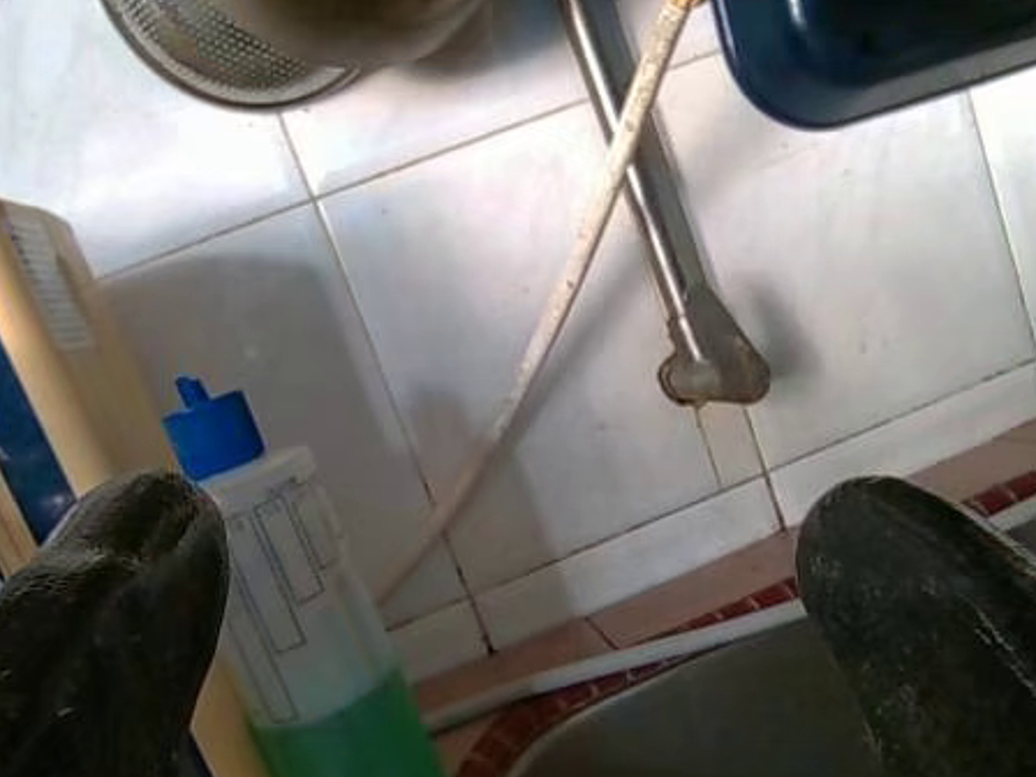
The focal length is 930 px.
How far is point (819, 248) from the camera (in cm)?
55.6
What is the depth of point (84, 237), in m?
0.49
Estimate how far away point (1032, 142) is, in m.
0.57
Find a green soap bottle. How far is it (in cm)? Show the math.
Position in the image: (304, 644)
Edges: (231, 665), (372, 606)
Apparent size = sqrt((372 - 231)**2 + (665 - 606)**2) = 153 px
Real size ~ 5.6 cm
Depth = focal length * real size / apparent size = 930 * 5.6 / 153 = 34.0 cm
